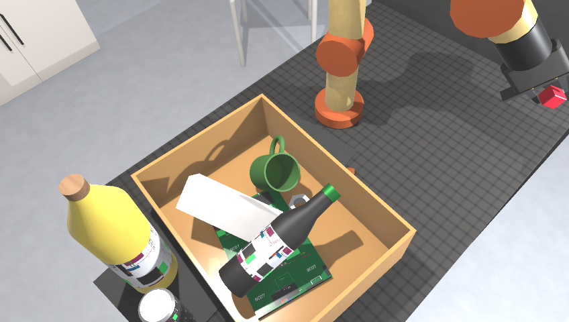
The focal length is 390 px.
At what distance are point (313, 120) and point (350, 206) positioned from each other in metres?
0.250

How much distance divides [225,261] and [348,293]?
256 millimetres

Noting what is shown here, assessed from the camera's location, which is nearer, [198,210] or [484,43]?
[198,210]

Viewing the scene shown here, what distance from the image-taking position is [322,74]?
3.292 feet

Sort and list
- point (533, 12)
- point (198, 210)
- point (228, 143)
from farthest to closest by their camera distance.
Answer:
point (228, 143) → point (198, 210) → point (533, 12)

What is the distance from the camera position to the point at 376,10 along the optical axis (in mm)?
1139

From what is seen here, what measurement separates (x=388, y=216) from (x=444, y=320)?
931mm

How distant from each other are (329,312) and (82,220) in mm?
362

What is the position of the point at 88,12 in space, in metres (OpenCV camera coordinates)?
(-1.230, -0.935, 2.481)

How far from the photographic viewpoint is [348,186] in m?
0.714

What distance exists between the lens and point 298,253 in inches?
28.47

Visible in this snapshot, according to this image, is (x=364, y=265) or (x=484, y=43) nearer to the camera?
(x=364, y=265)

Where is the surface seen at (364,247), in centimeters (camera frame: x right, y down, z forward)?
(14.9, 16.1, 73.4)

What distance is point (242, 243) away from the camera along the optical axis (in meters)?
0.739

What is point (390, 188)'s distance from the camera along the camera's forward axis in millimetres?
809

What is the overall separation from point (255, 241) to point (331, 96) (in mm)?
379

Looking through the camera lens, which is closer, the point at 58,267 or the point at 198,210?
the point at 198,210

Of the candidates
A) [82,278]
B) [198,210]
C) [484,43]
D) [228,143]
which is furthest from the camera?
[82,278]

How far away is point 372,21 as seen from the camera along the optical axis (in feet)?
3.646

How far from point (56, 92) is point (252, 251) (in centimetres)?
193.2

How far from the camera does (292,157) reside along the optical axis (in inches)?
28.79

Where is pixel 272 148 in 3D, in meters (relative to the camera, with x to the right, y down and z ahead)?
(-0.025, -0.025, 0.779)

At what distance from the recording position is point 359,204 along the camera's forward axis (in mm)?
721
